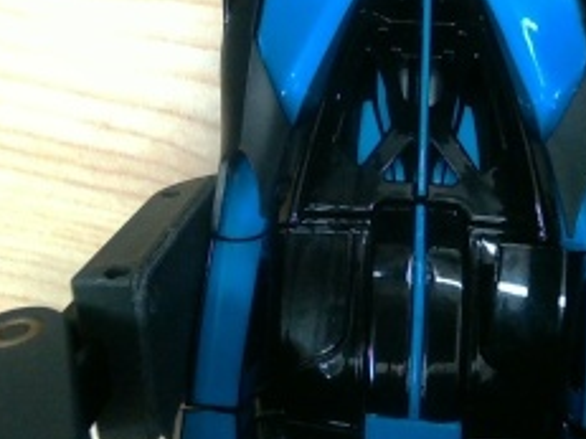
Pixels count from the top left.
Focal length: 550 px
Work out how far the blue-and-black toy car seen at (419, 201) is from the camera's viewpoint.
Options: 75 mm | 22 mm | 41 mm
Answer: 75 mm
What depth would a depth sensor at the camera report for point (67, 331)?
Options: 66 mm | 46 mm | 33 mm | 94 mm
Answer: 66 mm
I'd like the distance from the camera to point (381, 69).
Options: 175 mm | 81 mm
Answer: 81 mm
Give the depth of point (346, 31) relative to the camera.
Options: 79 mm | 49 mm | 205 mm | 127 mm
Answer: 79 mm
Depth estimate for point (409, 29), please.
Options: 19 mm | 79 mm | 39 mm
Answer: 79 mm
